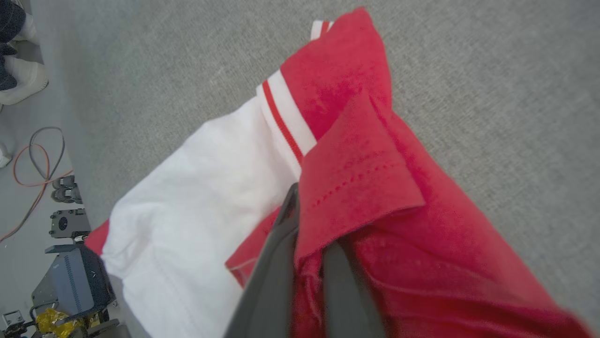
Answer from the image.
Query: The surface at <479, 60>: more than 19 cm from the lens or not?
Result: No.
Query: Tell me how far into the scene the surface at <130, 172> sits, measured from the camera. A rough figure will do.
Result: 15 cm.
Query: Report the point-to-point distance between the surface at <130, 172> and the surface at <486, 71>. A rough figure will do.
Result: 21 cm.
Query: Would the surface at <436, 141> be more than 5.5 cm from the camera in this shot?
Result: Yes.
